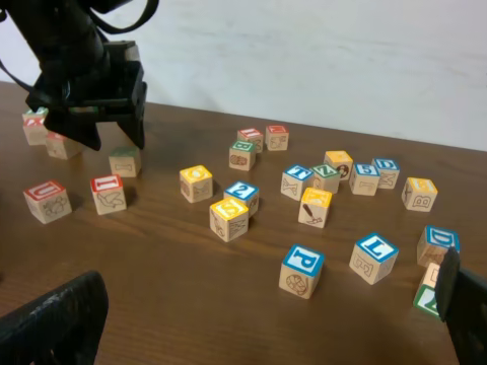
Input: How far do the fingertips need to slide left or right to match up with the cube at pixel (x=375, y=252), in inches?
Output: 3.8 in to the right or so.
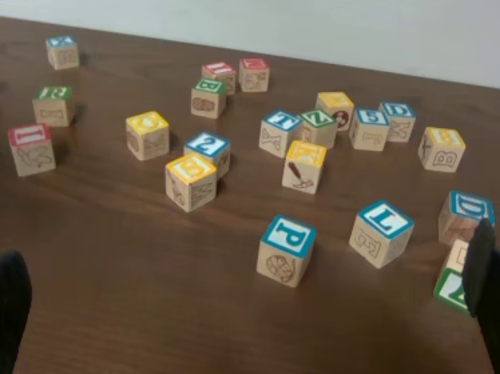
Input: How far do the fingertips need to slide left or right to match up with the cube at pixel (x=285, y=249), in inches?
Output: 1.0 in to the right or so.
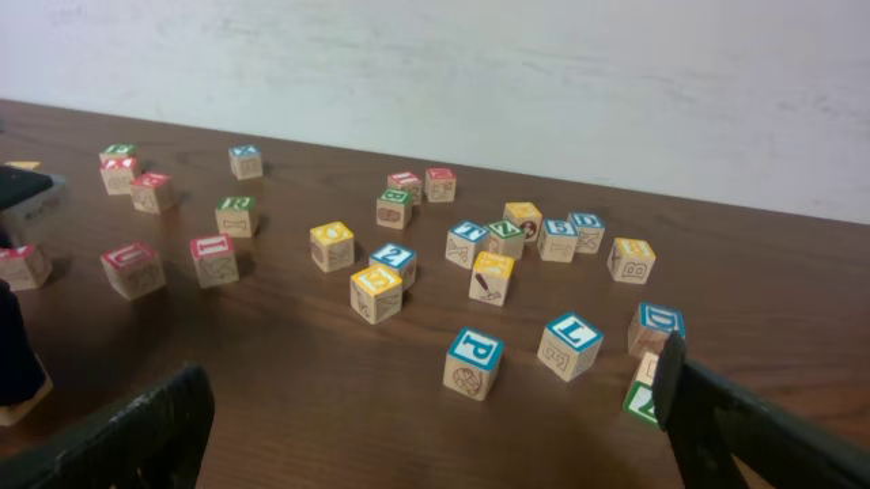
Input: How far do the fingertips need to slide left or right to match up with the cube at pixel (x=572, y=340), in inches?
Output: 3.8 in to the right or so.
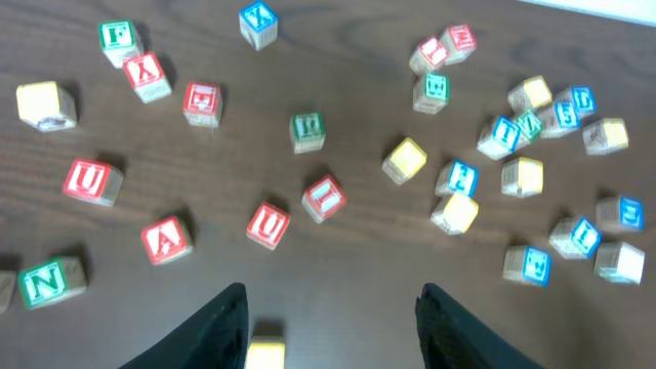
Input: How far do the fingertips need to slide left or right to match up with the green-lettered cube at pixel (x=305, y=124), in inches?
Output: 1.0 in to the left or so.
